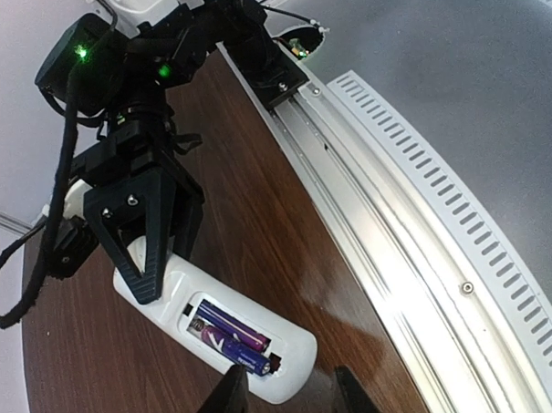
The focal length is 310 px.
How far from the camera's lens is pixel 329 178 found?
306mm

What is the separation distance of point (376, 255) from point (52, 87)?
0.961ft

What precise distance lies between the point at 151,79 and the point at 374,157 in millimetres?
224

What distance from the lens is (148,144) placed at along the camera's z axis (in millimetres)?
182

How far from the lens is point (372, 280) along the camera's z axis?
0.247 metres

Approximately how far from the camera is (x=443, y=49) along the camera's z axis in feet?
0.998

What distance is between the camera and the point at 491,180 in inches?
8.96

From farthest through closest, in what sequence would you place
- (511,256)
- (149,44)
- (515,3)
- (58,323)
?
(58,323) > (515,3) > (149,44) > (511,256)

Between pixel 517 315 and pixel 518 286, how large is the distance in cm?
2.4

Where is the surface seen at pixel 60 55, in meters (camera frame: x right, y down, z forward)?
(-0.150, -0.106, 0.161)

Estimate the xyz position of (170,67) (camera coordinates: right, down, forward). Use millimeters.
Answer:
(-93, -123, 241)

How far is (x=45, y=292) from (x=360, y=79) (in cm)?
67.6

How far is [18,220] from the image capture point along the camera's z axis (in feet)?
2.212

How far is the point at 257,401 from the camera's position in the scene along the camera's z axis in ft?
0.798

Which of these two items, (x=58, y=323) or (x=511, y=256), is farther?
(x=58, y=323)

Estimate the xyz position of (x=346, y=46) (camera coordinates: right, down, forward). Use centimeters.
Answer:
(9.4, -22.1, 37.6)

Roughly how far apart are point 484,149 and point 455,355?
0.186m

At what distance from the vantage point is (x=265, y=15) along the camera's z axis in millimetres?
350

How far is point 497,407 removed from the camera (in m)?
0.156

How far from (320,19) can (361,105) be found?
0.704 ft

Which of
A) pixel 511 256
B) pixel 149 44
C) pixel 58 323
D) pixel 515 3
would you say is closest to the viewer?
pixel 511 256

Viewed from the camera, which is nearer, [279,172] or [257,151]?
[279,172]
